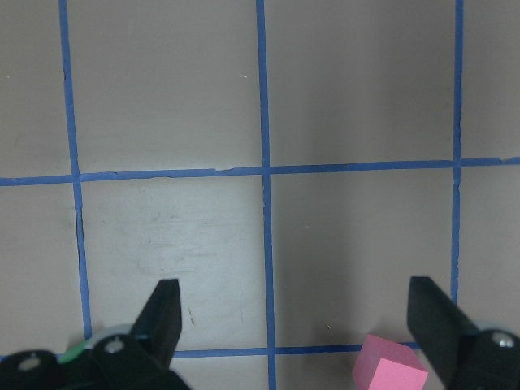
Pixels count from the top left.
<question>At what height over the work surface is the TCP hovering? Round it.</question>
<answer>I'd estimate 13 in.</answer>
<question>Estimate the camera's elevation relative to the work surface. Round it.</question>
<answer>The camera is at 19 in.</answer>
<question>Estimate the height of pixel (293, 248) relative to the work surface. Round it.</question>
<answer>It's 0 in up.</answer>
